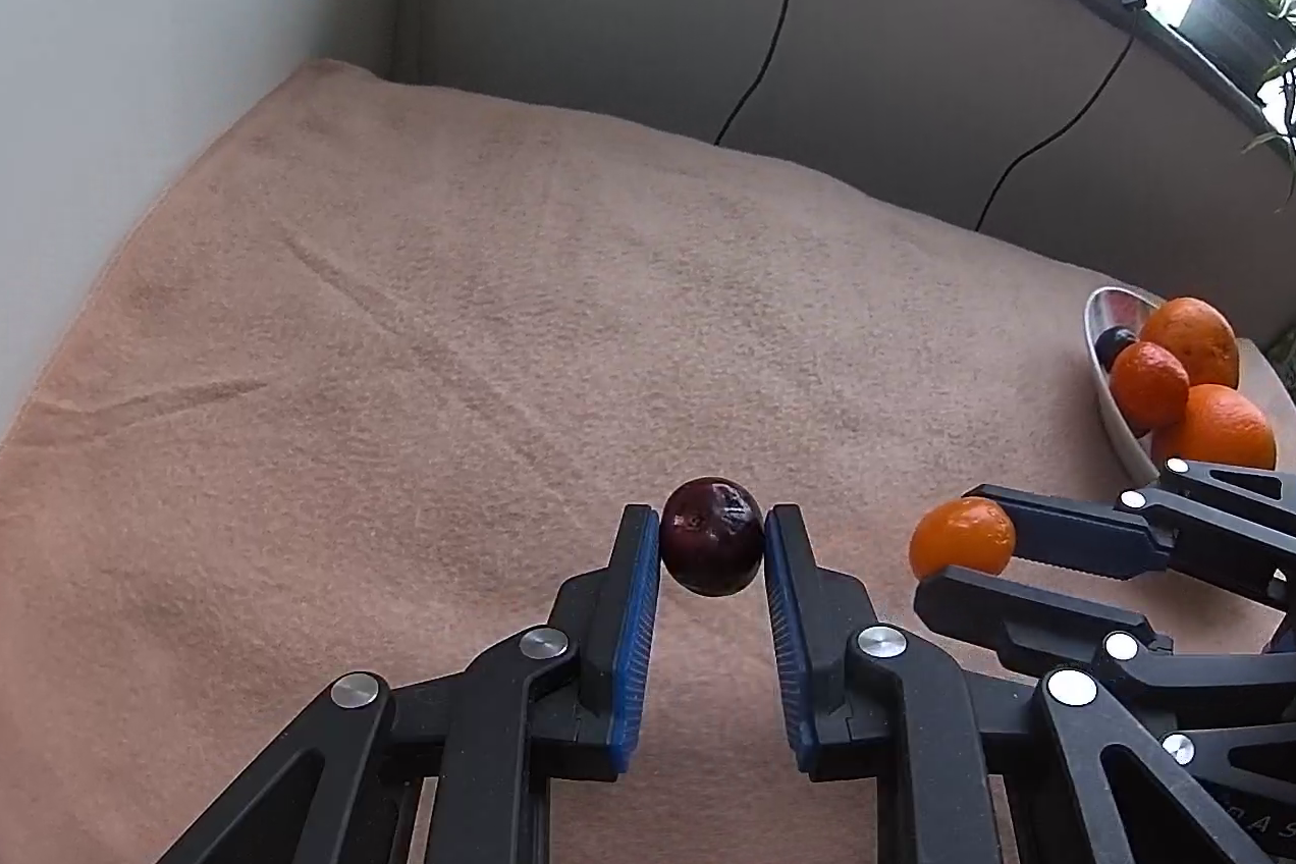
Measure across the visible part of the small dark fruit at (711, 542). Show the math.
Real span ≈ 2.4 cm
Edges: (711, 478), (711, 595)
Apparent span = 595 - 478 = 117 px
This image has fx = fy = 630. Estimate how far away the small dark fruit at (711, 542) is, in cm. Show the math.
Distance from the camera = focal length · real span / apparent span = 630 · 2.4 / 117 = 12.9 cm
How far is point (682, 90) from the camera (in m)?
0.426
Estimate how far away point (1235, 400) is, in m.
0.211
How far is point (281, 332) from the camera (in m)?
0.167
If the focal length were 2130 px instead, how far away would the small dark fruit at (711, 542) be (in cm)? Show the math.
Distance from the camera = focal length · real span / apparent span = 2130 · 2.4 / 117 = 43.7 cm
